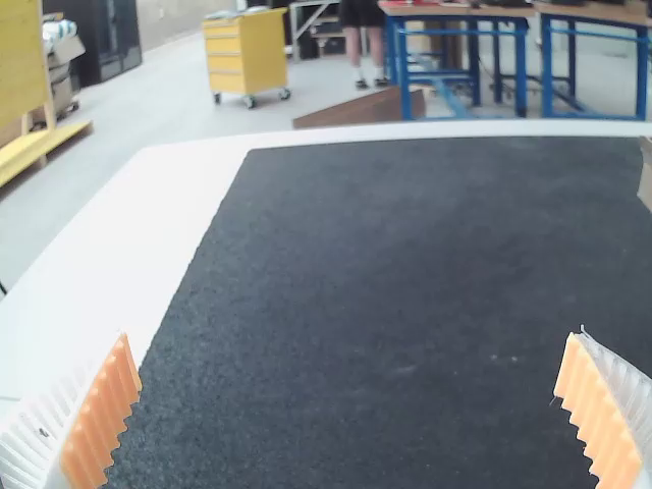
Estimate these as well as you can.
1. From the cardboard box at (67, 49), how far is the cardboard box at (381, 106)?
~200.2 inches
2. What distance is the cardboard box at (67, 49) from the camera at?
~238.9 inches
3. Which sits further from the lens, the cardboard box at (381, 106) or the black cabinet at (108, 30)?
the black cabinet
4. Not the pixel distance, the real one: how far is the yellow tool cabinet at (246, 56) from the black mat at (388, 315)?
~201.3 inches
